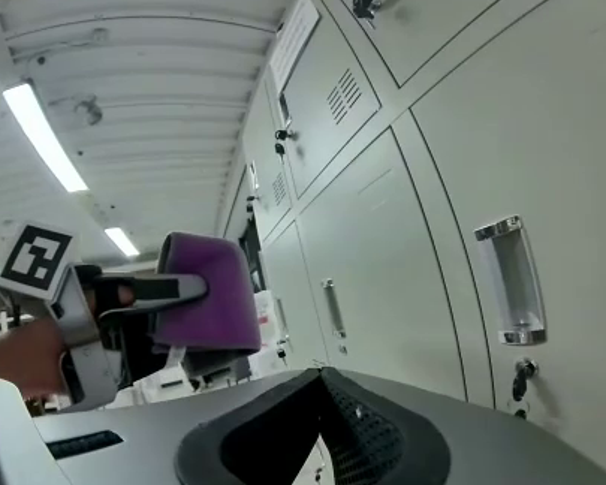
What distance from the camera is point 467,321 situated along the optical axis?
176mm

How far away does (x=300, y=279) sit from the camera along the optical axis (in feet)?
1.634

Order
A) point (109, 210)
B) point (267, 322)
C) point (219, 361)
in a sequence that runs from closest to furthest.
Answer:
point (219, 361)
point (267, 322)
point (109, 210)

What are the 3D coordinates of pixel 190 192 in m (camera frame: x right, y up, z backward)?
(-1.492, 0.677, -2.853)

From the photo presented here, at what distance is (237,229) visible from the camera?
3879 millimetres

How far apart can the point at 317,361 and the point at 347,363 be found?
0.125 meters

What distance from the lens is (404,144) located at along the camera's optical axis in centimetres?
22.6

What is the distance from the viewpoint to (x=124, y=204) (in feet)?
8.436

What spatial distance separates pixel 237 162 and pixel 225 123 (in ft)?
1.659

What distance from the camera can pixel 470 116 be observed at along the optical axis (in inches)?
6.19

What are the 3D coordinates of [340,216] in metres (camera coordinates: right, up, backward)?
(0.057, 0.041, -0.344)

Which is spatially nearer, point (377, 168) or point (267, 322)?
point (377, 168)

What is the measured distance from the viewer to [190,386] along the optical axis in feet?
10.542

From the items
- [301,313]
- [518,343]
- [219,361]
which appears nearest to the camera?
[518,343]

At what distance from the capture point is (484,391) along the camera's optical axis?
154mm

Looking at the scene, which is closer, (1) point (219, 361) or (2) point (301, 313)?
(1) point (219, 361)

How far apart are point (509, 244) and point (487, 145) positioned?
85mm

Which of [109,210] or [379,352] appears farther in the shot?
[109,210]

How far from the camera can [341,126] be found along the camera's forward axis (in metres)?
0.318

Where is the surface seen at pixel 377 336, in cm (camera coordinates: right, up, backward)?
(10.4, -13.1, -29.1)

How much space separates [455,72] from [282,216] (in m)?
0.447

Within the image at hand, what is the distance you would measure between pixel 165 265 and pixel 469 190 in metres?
0.296

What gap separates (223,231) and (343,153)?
3798 mm
